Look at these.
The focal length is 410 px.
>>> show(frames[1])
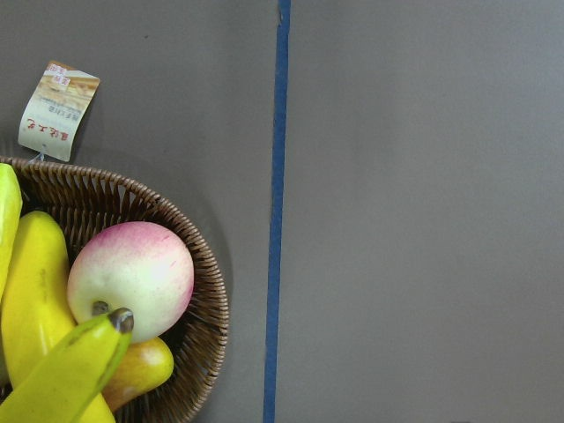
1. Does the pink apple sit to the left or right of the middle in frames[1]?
Left.
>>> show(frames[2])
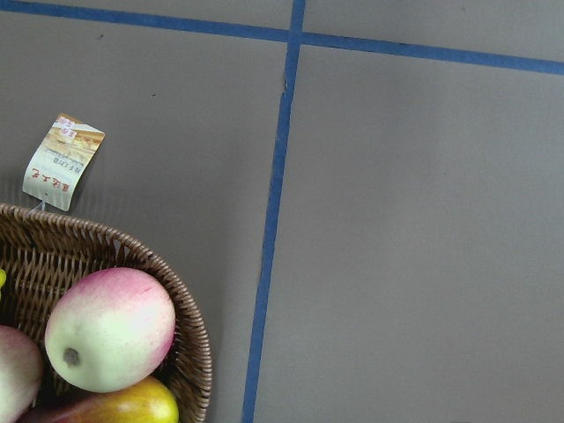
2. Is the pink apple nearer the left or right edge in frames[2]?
Left.
